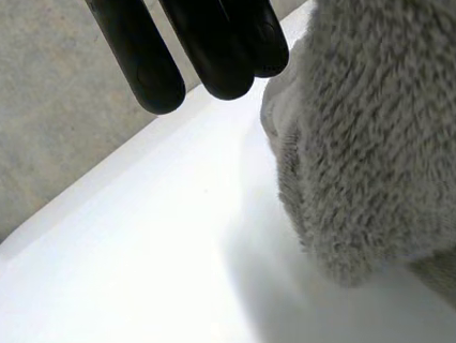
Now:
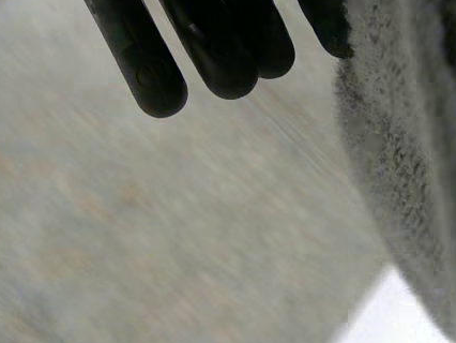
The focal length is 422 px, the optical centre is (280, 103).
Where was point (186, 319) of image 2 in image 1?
[23, 42]
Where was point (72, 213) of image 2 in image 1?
out of view
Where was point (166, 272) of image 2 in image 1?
out of view
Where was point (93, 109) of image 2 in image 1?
out of view
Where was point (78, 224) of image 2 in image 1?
out of view
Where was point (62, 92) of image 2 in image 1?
out of view
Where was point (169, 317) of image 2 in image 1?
[3, 35]
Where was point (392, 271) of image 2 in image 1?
hidden
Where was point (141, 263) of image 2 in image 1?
out of view
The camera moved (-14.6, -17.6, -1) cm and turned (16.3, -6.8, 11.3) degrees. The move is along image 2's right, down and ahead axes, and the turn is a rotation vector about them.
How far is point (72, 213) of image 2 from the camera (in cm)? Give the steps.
In image 1: out of view, so can't triangulate
Depth by eye ≈ 62.5 cm
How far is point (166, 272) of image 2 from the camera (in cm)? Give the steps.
In image 1: out of view, so can't triangulate
Depth by eye ≈ 64.2 cm
